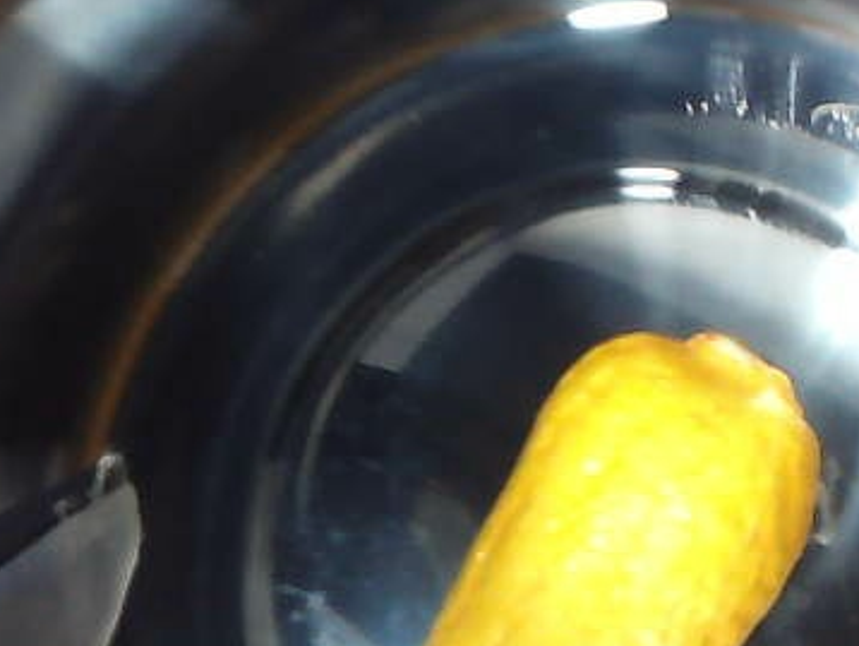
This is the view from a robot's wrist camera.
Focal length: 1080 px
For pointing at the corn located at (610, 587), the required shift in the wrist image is down.
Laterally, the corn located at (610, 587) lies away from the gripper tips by 1.2 centimeters right.
